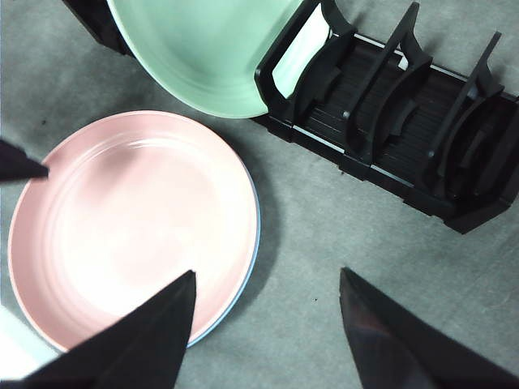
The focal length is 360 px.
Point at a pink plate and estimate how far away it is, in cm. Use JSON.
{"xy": [130, 228], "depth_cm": 31.7}
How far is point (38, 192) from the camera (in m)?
0.311
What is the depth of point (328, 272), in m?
0.288
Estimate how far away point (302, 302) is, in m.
0.284
